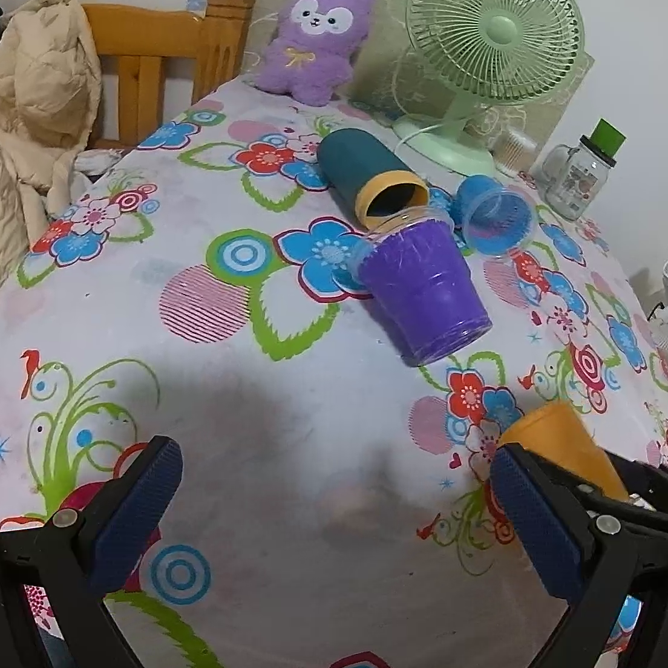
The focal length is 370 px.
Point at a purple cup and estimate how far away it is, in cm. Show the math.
Position in the image: (411, 264)
Opposite edges: (384, 311), (463, 258)
Size in the image = sqrt((463 - 384)^2 + (311 - 258)^2) = 95 px
Real size ≈ 5.8 cm
Distance = focal length * real size / size in the image = 370 * 5.8 / 95 = 22.6 cm
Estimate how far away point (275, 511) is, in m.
0.159
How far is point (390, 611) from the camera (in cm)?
14.1
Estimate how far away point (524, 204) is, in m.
0.305
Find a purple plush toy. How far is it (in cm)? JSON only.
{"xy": [324, 23], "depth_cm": 39.0}
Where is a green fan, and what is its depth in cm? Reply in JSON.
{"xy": [475, 45], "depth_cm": 30.2}
